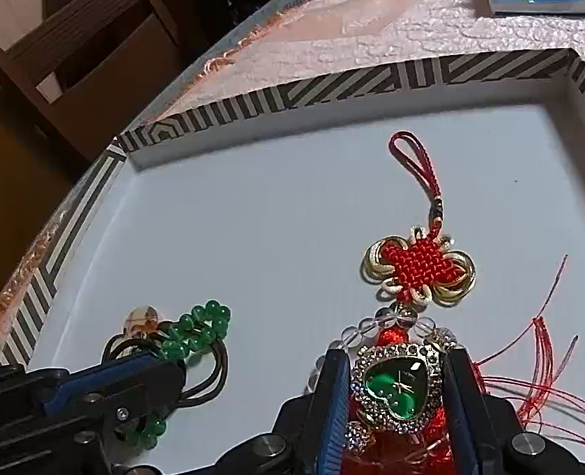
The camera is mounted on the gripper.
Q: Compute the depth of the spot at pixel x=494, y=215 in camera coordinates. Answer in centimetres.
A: 18.3 cm
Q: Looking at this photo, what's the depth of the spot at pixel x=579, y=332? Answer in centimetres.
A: 13.3 cm
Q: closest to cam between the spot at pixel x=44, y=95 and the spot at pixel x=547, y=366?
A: the spot at pixel x=547, y=366
